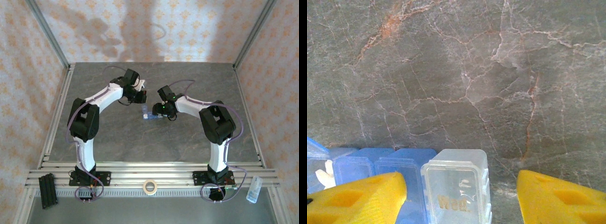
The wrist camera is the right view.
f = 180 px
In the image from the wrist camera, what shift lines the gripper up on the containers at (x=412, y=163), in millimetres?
23 mm left, then 11 mm up.
